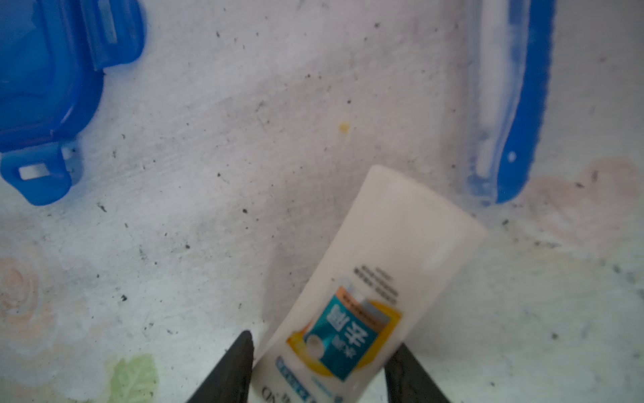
TCP to the blue lid near (x=61, y=38) along tool axis	6.1 cm.
planar gripper move to the white bottle near (x=359, y=316)	1.3 cm right, then 2.7 cm up.
lateral and vertical TCP move to the blue lid near (x=61, y=38)	11.6 cm left, then 10.7 cm up.
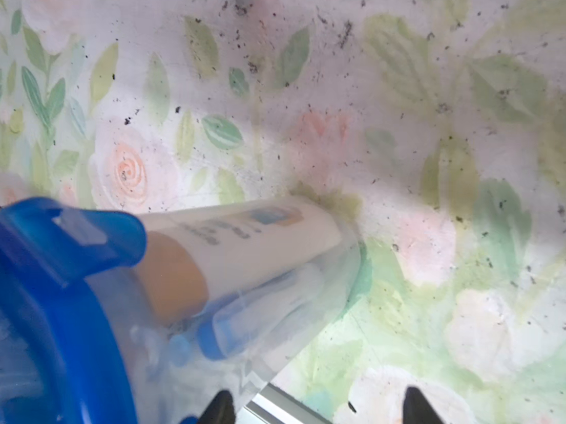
planar gripper move to the blue lid near (x=43, y=375)	6.5 cm left, then 1.8 cm up.
